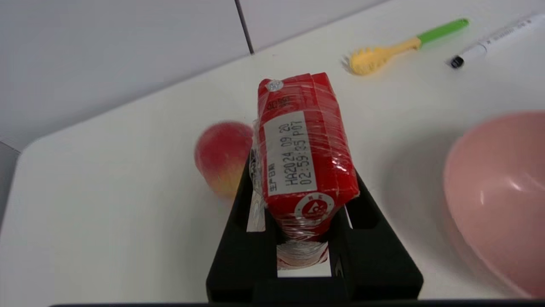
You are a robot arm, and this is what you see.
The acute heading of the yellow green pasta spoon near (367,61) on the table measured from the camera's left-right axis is 18 degrees.
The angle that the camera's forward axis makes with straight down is 35 degrees.
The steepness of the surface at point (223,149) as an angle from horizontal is 23 degrees.
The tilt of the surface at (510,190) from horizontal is 20 degrees.
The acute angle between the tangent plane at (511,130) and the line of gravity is 17 degrees.
